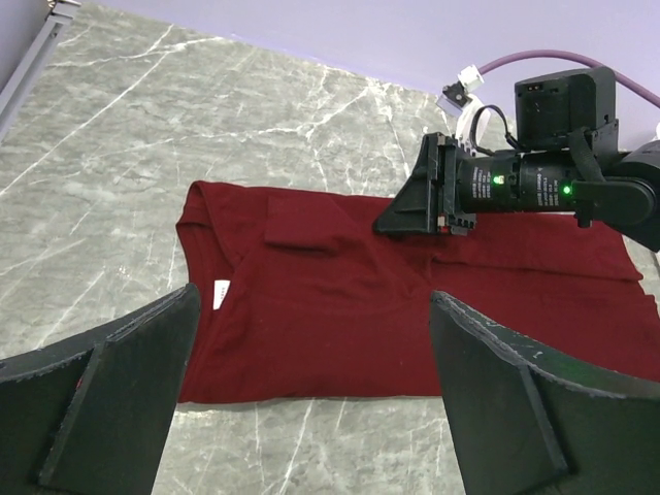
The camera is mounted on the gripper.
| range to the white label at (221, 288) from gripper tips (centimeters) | 26.7 |
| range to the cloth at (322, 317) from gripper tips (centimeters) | 26.5 |
